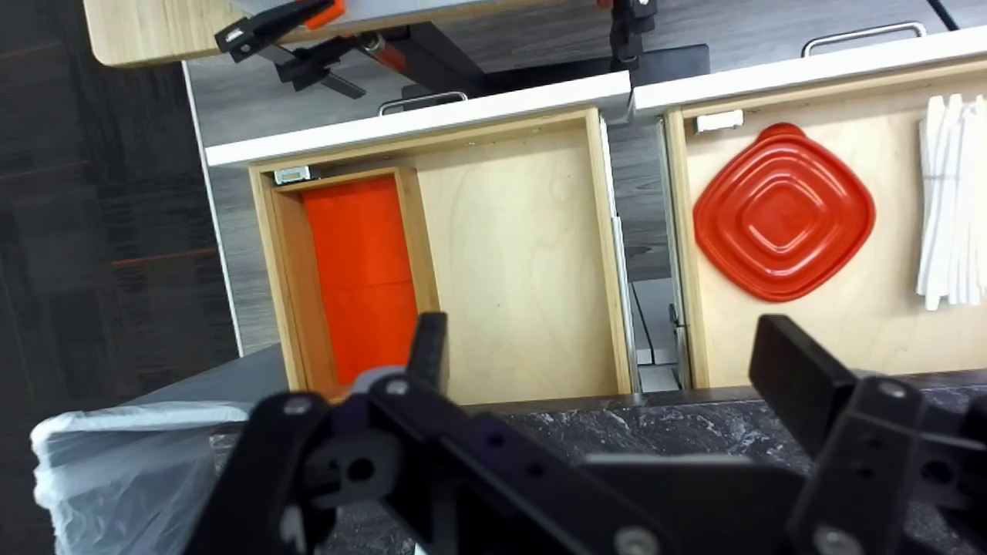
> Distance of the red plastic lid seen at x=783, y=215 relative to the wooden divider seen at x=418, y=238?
39.7 centimeters.
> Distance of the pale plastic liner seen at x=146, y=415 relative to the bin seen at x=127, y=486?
23.0 centimeters.
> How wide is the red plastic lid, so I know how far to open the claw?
16.2 centimeters.
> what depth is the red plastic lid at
59.9 centimeters.
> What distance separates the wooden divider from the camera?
65.0 centimeters.
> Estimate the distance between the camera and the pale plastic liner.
81.7 centimeters.
